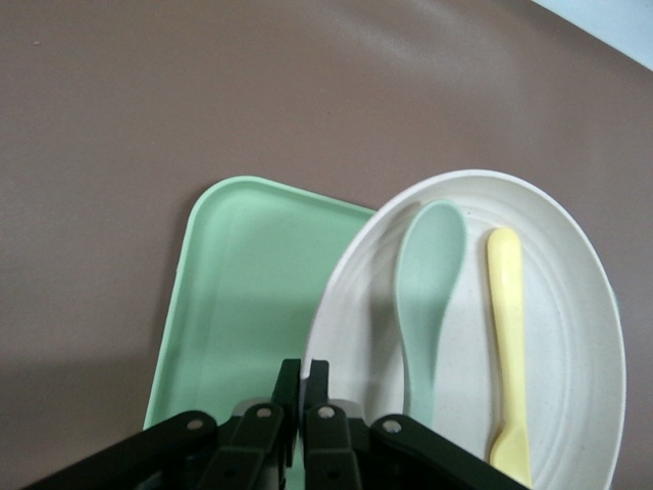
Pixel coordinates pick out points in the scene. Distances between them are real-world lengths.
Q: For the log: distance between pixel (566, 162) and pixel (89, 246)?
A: 38.2cm
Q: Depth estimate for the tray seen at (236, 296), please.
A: 22.6cm
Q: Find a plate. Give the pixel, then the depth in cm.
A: (571, 338), 20.4cm
